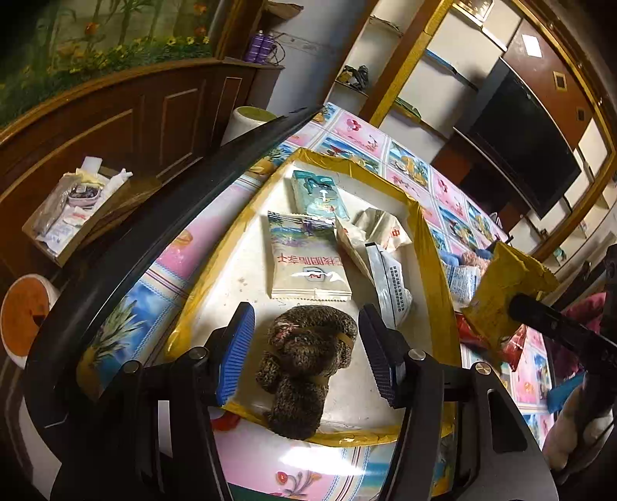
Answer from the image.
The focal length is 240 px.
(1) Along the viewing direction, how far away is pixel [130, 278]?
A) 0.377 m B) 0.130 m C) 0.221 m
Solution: B
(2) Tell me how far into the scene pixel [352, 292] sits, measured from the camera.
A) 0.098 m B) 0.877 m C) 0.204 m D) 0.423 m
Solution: C
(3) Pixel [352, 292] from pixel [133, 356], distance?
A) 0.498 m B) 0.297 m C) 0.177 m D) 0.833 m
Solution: C
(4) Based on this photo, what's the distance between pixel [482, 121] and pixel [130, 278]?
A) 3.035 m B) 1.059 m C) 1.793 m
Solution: C
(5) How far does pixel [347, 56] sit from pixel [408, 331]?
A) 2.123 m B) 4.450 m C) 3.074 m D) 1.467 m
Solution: D
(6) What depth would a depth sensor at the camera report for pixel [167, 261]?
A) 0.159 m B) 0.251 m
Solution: A
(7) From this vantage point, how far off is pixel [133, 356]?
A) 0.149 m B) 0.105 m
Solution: B
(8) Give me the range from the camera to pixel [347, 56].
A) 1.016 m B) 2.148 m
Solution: A
